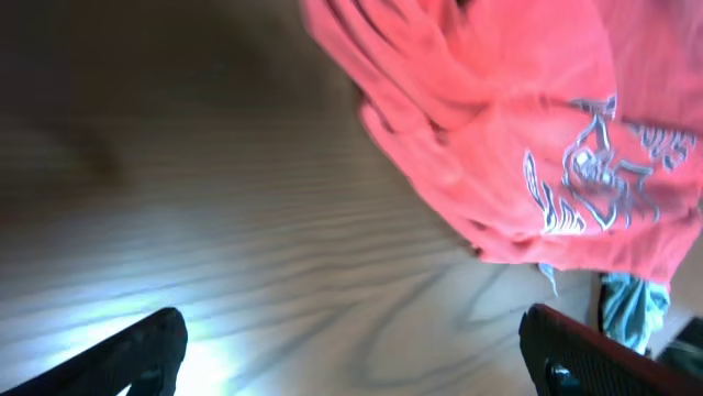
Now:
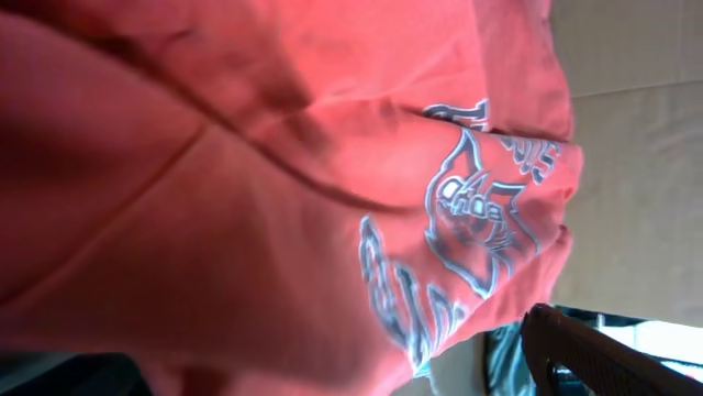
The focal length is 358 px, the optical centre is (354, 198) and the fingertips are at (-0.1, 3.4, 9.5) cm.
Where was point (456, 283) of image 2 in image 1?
[580, 206]
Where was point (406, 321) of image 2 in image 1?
[545, 203]
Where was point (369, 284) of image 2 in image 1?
[527, 179]
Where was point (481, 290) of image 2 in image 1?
[601, 221]
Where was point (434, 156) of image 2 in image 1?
[571, 131]
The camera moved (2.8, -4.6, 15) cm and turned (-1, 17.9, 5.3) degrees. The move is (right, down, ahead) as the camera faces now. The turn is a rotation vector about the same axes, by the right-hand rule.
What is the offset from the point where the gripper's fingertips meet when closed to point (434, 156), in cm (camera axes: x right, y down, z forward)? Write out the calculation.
Match in image 1: (571, 131)
Lens distortion: small, but the shift is too small to rely on once the turn is undone
Depth ≈ 19.8 cm
Right of the camera = (x - centre x) × depth / focal length = (434 - 354) × 19.8 / 358 = 4.4 cm
Down from the camera = (y - centre y) × depth / focal length = (156 - 198) × 19.8 / 358 = -2.3 cm
From the fingertips = (right, down, depth) - fingertips = (4.4, -2.3, 19.8) - (-0.1, 3.4, 9.5) = (4.5, -5.7, 10.3) cm
Between the fingers? no
